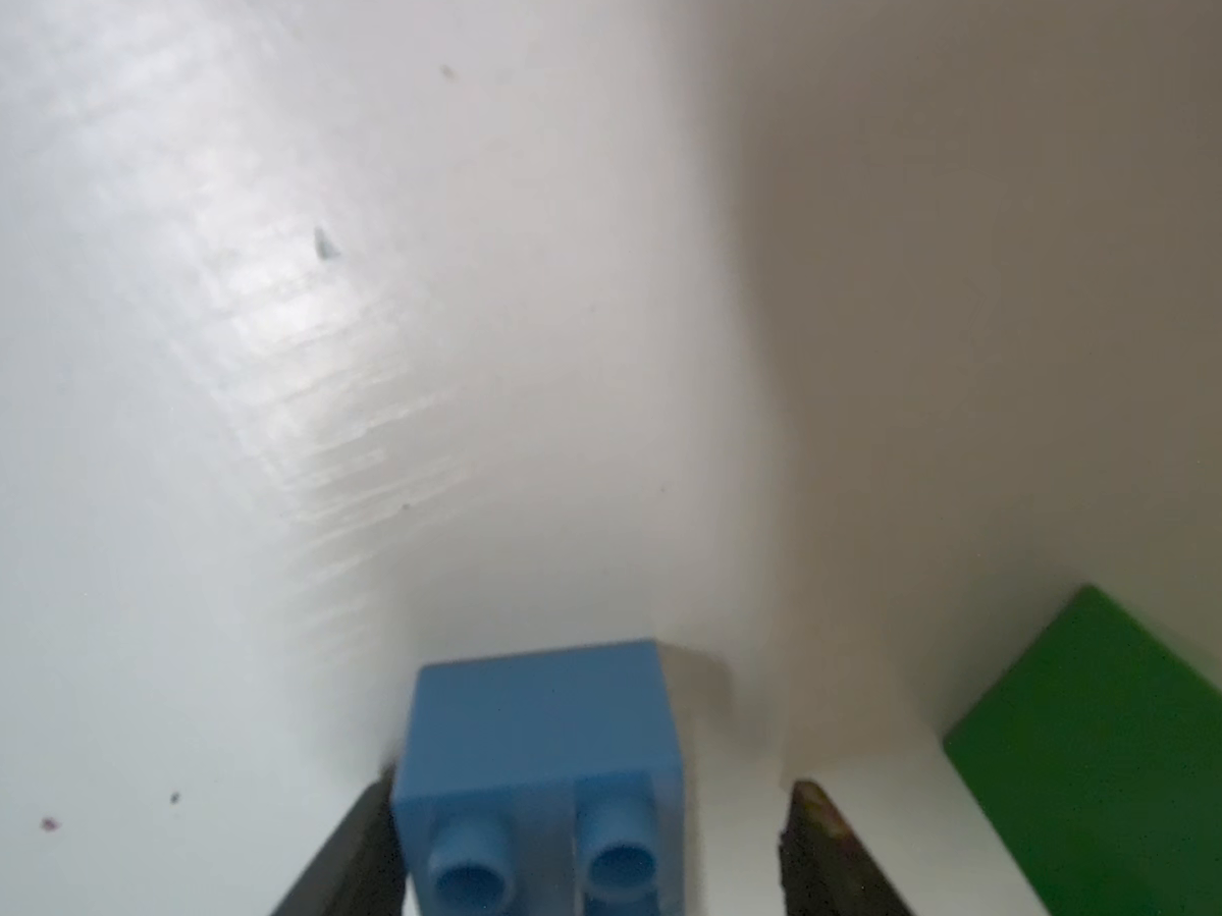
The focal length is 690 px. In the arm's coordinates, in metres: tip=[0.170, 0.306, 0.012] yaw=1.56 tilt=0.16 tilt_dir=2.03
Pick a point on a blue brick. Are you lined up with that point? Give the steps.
Blue brick: pixel (543, 719)
Spot straight below the gripper: (592, 833)
Error right in the image ~ -0.007 m
Error up in the image ~ 0.025 m
Image right, in the arm's axes = (cos(yaw), sin(yaw)) = (cos(1.56), sin(1.56)) = (0.011, 1.000)
Image up, in the arm's axes = (-sin(yaw), cos(yaw)) = (-1.000, 0.011)
Move = error right * image right + error up * image up = -0.007 * (0.011, 1.000) + 0.025 * (-1.000, 0.011) = (-0.025, -0.007) m
Goal = tip + move = (0.170, 0.306) + (-0.025, -0.007) = (0.145, 0.299) m
Length of the move = sqrt((-0.025)**2 + (-0.007)**2) = 0.026 m
Lined up (within 0.02 m)? 0.026 >= 0.02, so no
